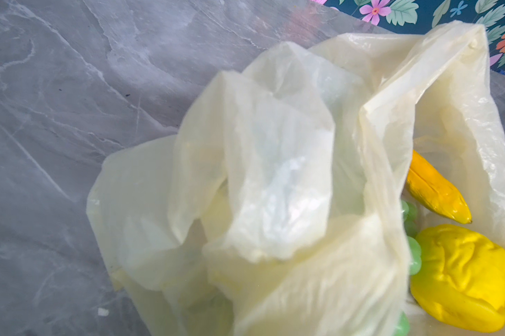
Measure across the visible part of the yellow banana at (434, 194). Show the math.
Real span ≈ 2.8 cm
Edge pixels: (424, 205), (447, 180)
Apparent span = √((447 - 424)² + (205 - 180)²) = 34 px
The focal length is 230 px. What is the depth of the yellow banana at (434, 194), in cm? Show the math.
Distance from the camera = focal length × real span / apparent span = 230 × 2.8 / 34 = 18.9 cm
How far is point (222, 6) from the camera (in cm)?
29.0
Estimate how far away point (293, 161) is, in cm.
5.6
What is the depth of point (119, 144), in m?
0.172
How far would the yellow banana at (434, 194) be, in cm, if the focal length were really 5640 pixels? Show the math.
Distance from the camera = focal length × real span / apparent span = 5640 × 2.8 / 34 = 464.5 cm
